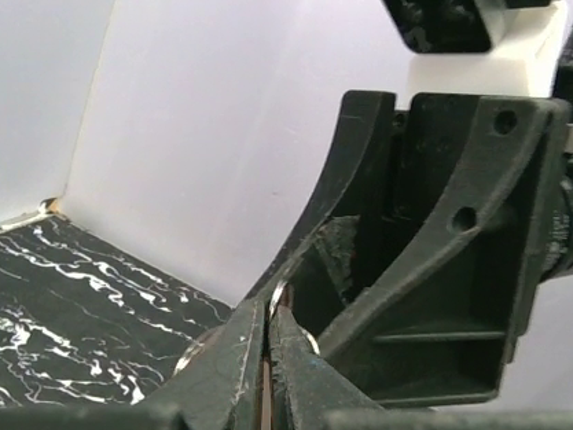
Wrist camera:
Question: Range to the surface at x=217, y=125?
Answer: About 71.2 centimetres

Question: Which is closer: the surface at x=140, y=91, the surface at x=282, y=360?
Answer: The surface at x=282, y=360

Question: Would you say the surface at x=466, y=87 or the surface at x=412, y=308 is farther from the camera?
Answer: The surface at x=466, y=87

